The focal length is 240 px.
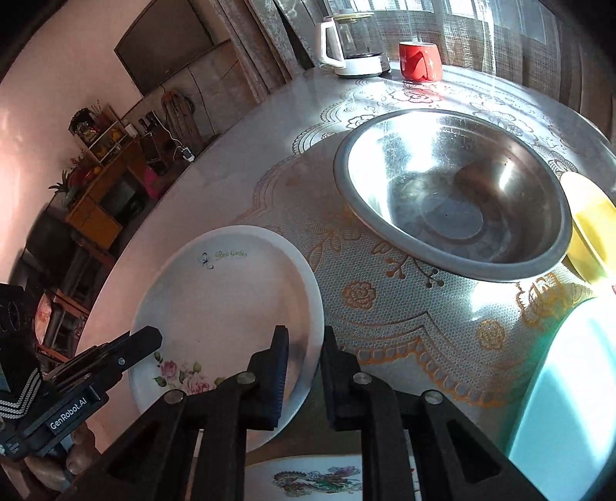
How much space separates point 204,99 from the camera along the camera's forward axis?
1170 mm

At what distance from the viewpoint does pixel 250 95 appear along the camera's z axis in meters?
1.051

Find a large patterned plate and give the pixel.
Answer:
[316, 478]

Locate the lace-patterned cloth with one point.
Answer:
(404, 320)

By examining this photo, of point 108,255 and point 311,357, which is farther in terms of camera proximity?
point 108,255

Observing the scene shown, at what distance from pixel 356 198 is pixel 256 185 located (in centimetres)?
16.1

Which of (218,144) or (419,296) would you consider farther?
(218,144)

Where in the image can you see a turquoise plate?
(569, 389)

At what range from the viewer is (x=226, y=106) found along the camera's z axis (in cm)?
118.4

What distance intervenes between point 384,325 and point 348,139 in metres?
0.134

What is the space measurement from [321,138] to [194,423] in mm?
306

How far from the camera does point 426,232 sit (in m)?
0.158

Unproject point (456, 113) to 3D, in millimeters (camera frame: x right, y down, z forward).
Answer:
(137, -140, 144)

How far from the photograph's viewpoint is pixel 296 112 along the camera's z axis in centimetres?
34.7

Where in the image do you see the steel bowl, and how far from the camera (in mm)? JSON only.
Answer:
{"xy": [450, 192], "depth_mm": 168}

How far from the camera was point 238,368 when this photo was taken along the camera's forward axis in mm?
135

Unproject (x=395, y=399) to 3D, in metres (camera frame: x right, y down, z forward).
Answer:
(0.030, 0.042, 0.064)

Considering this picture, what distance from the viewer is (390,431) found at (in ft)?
0.168

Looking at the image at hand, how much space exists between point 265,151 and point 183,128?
1.662 m

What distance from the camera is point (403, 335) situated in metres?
0.129
